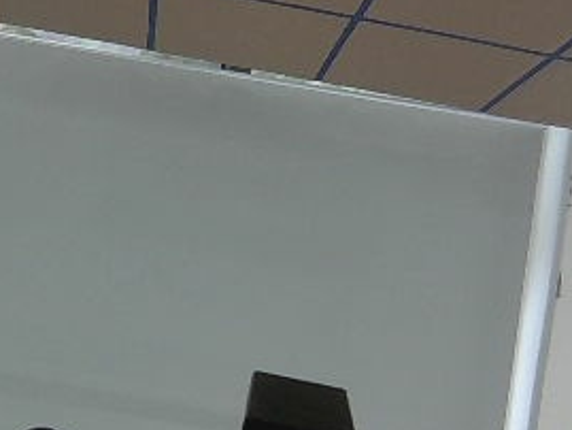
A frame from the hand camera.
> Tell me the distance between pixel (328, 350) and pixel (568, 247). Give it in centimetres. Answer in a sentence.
Pixel (568, 247) lies at a distance from pixel (328, 350) of about 63.5 centimetres.
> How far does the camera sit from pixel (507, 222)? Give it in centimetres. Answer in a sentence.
In camera coordinates, pixel (507, 222) has a depth of 248.3 centimetres.
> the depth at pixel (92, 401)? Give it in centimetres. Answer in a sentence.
The estimated depth of pixel (92, 401) from the camera is 229.7 centimetres.
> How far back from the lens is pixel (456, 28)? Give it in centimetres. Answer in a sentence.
The camera sees pixel (456, 28) at a depth of 119.4 centimetres.
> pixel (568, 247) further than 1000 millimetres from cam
Yes.
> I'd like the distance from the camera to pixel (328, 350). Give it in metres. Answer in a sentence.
From the viewpoint of this photo, pixel (328, 350) is 2.388 metres away.
